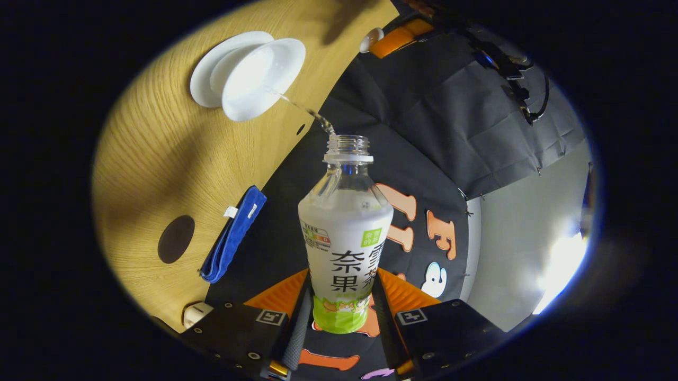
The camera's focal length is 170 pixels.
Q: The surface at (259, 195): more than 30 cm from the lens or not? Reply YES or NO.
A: YES
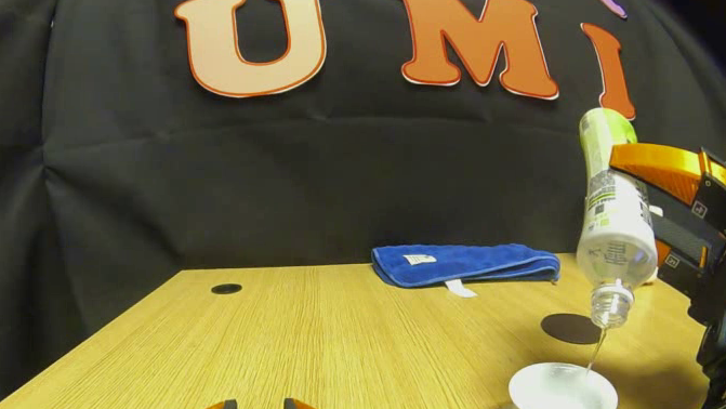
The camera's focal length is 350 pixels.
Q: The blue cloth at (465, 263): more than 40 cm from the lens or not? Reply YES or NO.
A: YES
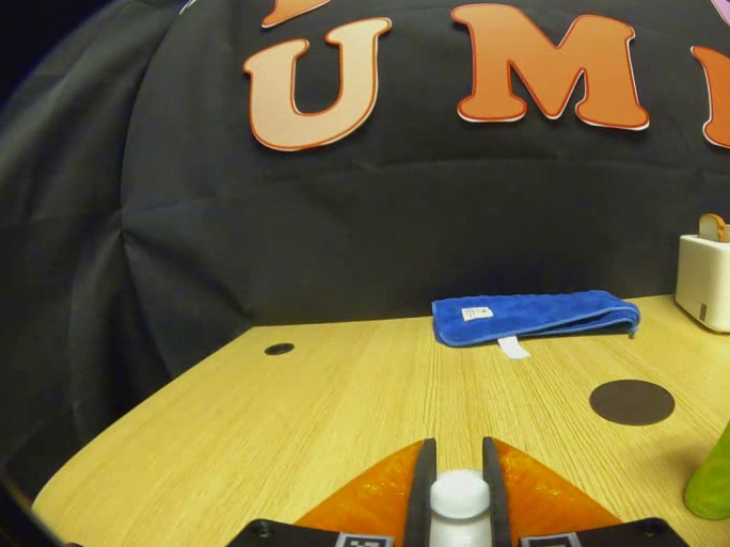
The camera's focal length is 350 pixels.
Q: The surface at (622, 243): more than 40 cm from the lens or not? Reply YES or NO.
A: YES
